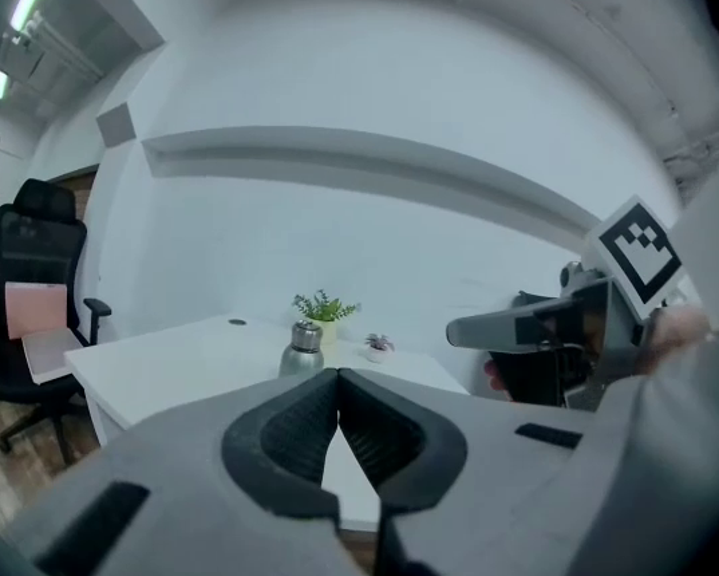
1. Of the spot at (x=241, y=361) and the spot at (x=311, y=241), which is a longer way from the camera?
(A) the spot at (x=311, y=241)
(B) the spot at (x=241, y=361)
A
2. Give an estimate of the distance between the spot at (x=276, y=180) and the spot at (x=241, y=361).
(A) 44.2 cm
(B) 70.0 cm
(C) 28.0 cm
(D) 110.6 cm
B
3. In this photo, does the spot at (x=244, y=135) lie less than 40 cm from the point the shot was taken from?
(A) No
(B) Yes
A
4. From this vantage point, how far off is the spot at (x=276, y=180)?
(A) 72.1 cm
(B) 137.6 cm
A
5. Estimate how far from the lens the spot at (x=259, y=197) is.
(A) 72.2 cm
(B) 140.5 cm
A
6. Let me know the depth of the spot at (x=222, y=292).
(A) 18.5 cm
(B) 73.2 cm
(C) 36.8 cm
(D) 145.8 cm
B
